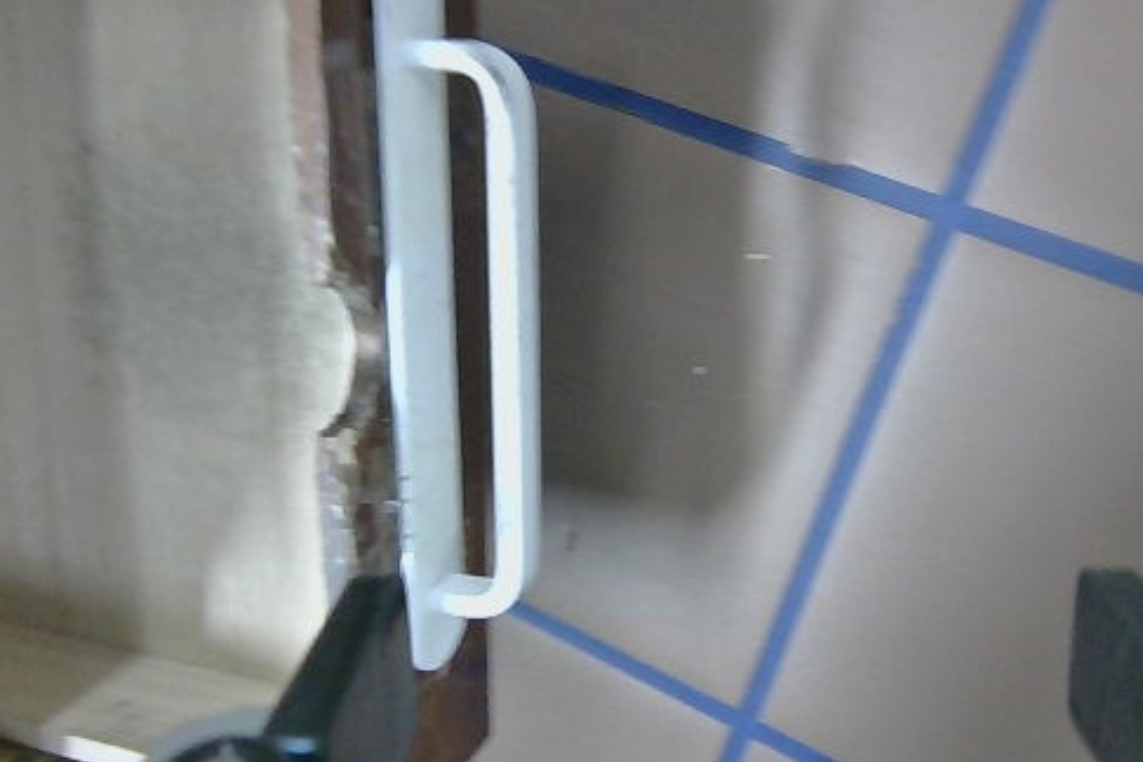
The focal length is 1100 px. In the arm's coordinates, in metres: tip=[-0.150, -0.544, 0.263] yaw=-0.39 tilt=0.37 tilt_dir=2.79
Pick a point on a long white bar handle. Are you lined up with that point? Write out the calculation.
Long white bar handle: pixel (417, 57)
Where the gripper would land: (968, 287)
Offset right in the picture ≈ -0.120 m
Offset up in the picture ≈ 0.081 m
Picture right, in the arm's axes = (cos(yaw), sin(yaw)) = (cos(-0.39), sin(-0.39)) = (0.925, -0.380)
Picture up, in the arm's axes = (-sin(yaw), cos(yaw)) = (0.380, 0.925)
Move = offset right × picture right + offset up × picture up = -0.120 × (0.925, -0.380) + 0.081 × (0.380, 0.925) = (-0.080, 0.121) m
Target = tip + move = (-0.150, -0.544) + (-0.080, 0.121) = (-0.230, -0.423) m
Distance to move = √((-0.080)² + 0.121²) = 0.145 m
Lined up (within 0.02 m)? 0.145 ≥ 0.02, so no
